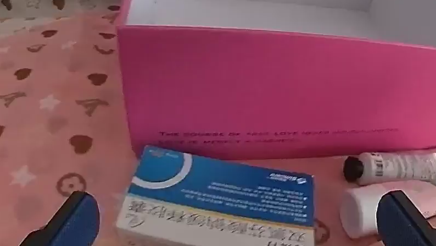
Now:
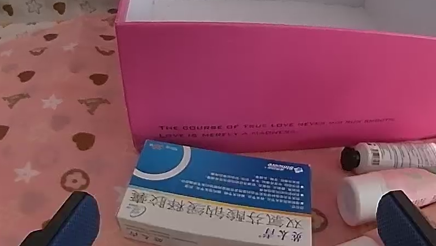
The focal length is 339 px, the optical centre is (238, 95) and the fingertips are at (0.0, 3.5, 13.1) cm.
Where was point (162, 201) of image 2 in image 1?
[162, 211]
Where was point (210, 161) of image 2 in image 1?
[211, 170]
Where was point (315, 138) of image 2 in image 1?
[319, 147]
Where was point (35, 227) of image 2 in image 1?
[34, 228]
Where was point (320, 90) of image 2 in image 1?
[325, 99]
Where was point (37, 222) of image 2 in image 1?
[34, 225]
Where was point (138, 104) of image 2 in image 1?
[137, 109]
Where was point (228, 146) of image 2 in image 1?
[230, 154]
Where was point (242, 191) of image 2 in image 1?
[244, 202]
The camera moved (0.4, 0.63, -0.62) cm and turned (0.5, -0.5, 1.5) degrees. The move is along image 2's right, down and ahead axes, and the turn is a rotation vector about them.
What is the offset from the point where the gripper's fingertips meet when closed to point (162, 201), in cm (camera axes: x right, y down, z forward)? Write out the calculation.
Match in image 1: (162, 211)
Lens distortion: too large to triangulate
Depth ≈ 17.4 cm
Right of the camera ≈ -4.1 cm
Down from the camera ≈ 5.7 cm
Offset = (right, down, depth) - fingertips = (-4.1, 5.7, 17.4) - (0.0, 3.5, 13.1) = (-4.1, 2.2, 4.3) cm
Between the fingers? no
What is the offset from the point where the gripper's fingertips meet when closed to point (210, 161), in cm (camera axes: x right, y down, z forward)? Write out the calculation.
Match in image 1: (211, 170)
Lens distortion: small
Without the rotation = (211, 170) rotated by (-0.5, 0.5, -1.5) degrees = (216, 174)
Disparity in y = 174 - 161 = 13 px
Pixels from centre = 174 - 95 = 79 px
Depth = (focal length * move down - pixels from centre * move ahead) / disparity = (339 * 0.63 - 79 * (-0.62)) / 13 = (213.57 - (-48.98)) / 13 = 262.55 / 13 = 20.2 cm
Right of the camera = (x - centre x) * depth / focal length = (210 - 238) * 20.2 / 339 = -1.7 cm
Down from the camera = (y - centre y) * depth / focal length = (161 - 95) * 20.2 / 339 = 3.9 cm
Offset = (right, down, depth) - fingertips = (-1.7, 3.9, 20.2) - (0.0, 3.5, 13.1) = (-1.7, 0.4, 7.1) cm
Between the fingers? no
